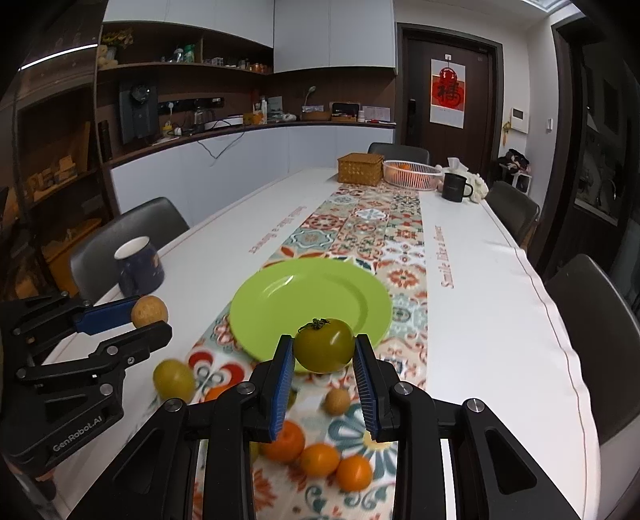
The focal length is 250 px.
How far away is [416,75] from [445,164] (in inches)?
36.30

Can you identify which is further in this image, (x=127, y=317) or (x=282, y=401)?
(x=127, y=317)

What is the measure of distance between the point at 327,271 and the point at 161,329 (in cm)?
29.5

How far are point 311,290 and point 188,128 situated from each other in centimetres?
162.2

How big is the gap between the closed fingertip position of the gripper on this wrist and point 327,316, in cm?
20.0

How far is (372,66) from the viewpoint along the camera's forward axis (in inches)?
52.33

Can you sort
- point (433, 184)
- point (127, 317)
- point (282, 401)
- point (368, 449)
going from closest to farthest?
point (282, 401) → point (127, 317) → point (368, 449) → point (433, 184)

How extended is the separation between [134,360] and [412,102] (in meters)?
2.495

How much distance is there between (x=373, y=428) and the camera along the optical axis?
2.57 inches

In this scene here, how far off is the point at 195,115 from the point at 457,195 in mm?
1671

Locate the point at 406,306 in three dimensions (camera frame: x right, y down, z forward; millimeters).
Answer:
(122, 45, 349)

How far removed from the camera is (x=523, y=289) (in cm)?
37.2

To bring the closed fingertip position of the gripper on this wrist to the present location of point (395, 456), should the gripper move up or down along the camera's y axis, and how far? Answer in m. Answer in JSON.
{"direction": "down", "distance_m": 0.132}

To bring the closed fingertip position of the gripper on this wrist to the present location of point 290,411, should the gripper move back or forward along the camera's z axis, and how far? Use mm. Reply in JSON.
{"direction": "forward", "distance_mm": 93}

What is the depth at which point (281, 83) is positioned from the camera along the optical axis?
1.803 metres

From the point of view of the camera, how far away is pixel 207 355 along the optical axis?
27.5 centimetres

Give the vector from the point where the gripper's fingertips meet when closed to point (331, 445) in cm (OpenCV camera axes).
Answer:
(0.6, 12.3, 6.3)

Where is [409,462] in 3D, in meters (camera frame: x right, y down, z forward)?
(0.021, 0.045, 0.044)

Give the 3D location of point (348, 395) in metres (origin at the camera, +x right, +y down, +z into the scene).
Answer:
(0.024, 0.116, 0.217)

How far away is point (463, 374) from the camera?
0.808 ft

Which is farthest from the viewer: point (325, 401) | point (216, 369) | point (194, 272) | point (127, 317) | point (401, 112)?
point (401, 112)

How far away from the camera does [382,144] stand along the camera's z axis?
1271mm

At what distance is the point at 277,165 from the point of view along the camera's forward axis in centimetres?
180.5

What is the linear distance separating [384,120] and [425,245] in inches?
71.05

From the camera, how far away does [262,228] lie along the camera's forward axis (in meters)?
0.574

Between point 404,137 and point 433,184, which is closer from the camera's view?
point 433,184

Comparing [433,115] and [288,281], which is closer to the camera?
[288,281]
